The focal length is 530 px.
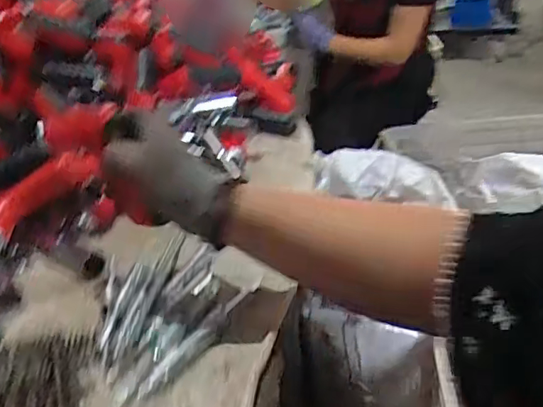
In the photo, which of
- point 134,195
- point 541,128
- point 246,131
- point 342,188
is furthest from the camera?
point 541,128

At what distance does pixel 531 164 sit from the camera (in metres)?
0.92

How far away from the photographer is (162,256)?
59.6 cm

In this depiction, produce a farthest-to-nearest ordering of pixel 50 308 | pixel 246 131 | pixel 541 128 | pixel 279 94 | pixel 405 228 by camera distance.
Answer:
pixel 541 128
pixel 279 94
pixel 246 131
pixel 50 308
pixel 405 228

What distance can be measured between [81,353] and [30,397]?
0.05 metres

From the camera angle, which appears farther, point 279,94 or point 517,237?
point 279,94

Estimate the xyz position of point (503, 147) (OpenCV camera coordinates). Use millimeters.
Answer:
(749, -182, 1692)

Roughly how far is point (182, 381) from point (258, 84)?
576 millimetres

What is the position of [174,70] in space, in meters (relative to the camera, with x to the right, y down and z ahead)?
(-0.148, -0.203, 0.815)

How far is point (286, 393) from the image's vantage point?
2.950ft

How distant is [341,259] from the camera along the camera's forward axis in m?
0.43

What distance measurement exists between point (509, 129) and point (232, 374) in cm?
148.7

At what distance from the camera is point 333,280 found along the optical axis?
1.435ft

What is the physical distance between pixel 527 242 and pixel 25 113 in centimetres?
67.0

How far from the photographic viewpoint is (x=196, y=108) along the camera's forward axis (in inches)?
31.80

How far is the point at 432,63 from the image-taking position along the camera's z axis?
2.31 metres

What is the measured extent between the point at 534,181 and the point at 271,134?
0.47m

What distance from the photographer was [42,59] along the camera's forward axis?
75.8 cm

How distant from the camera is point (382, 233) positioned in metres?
0.42

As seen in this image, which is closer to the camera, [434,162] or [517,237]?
[517,237]

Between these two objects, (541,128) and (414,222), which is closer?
(414,222)

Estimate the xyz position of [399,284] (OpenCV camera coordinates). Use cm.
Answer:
(10.4, 6.6, 42.6)

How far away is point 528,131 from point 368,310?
143.6cm
